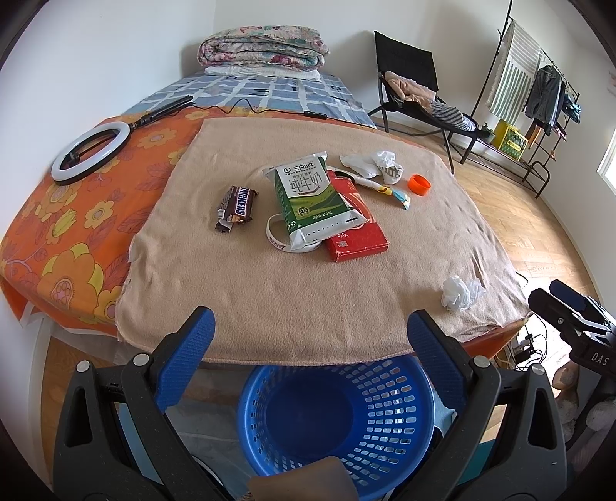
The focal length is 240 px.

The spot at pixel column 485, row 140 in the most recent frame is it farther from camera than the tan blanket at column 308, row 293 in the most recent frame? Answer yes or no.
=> yes
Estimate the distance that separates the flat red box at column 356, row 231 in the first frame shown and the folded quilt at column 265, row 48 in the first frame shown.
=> around 126.7cm
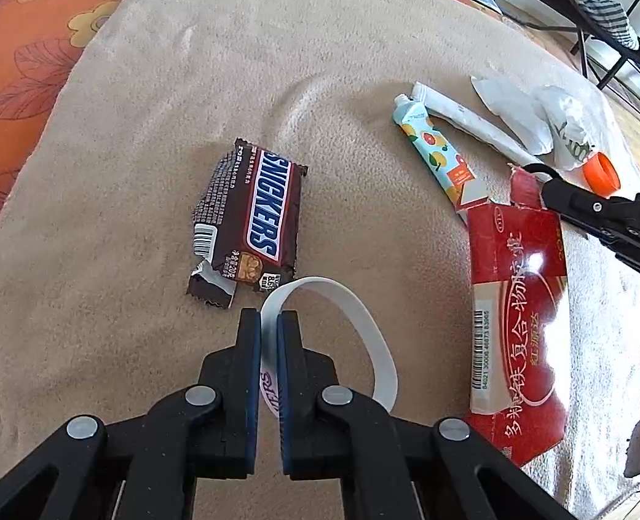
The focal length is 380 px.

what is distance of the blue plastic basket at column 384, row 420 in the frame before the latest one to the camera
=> around 30.5cm
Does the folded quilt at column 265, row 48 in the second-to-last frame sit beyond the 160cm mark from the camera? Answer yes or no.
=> no
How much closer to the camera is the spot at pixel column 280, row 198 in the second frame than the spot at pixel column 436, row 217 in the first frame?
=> 22.7cm
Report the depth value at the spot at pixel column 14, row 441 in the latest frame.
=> around 10.7cm
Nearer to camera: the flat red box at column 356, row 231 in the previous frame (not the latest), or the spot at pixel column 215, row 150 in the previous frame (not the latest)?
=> the flat red box at column 356, row 231 in the previous frame (not the latest)
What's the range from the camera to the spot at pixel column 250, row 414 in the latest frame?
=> around 7.6cm
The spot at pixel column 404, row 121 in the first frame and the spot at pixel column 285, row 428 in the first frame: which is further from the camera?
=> the spot at pixel column 404, row 121 in the first frame
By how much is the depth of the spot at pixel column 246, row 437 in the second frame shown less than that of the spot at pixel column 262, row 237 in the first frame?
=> 21.8cm
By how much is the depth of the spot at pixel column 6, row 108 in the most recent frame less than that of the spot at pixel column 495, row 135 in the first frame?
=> 124.8cm
